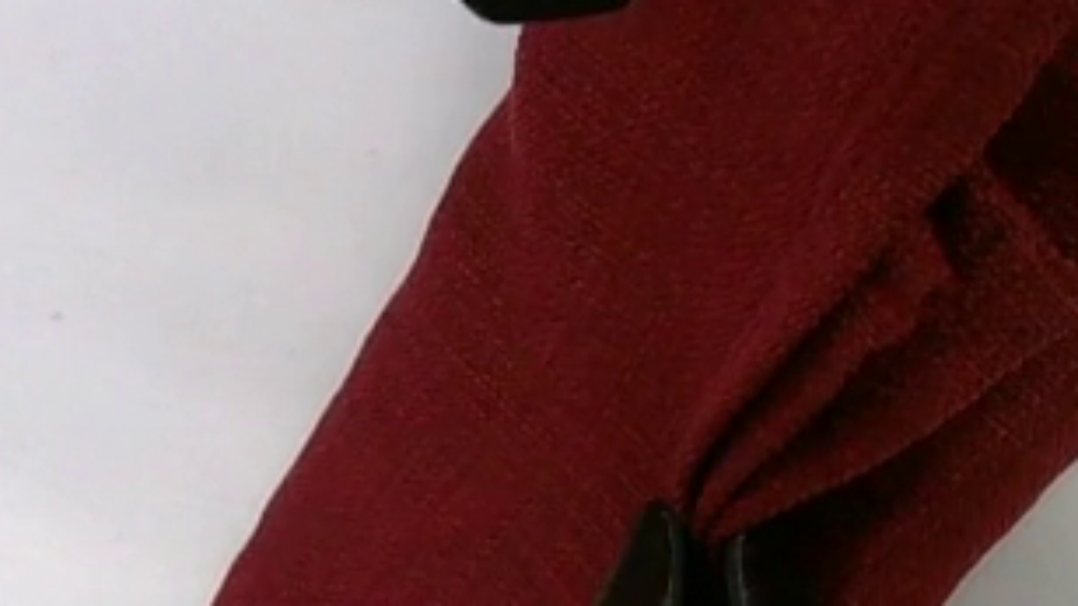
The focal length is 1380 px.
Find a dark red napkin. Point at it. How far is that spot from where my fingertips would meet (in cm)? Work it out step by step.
Where the fingertips would meet: pixel (703, 547), depth ≈ 14.9 cm
Dark red napkin: pixel (820, 239), depth ≈ 14.4 cm
Forward = object depth - fingertip depth = 14.4 - 14.9 = -0.5 cm
Right of the fingertips ≈ 1.2 cm
Down from the fingertips ≈ -3.3 cm
Distance = sqrt(forward^2 + right^2 + down^2) = sqrt((-0.5)^2 + 1.2^2 + (-3.3)^2) = 3.5 cm
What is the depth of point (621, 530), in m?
0.166
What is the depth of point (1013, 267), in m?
0.135
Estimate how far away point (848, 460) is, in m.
0.141
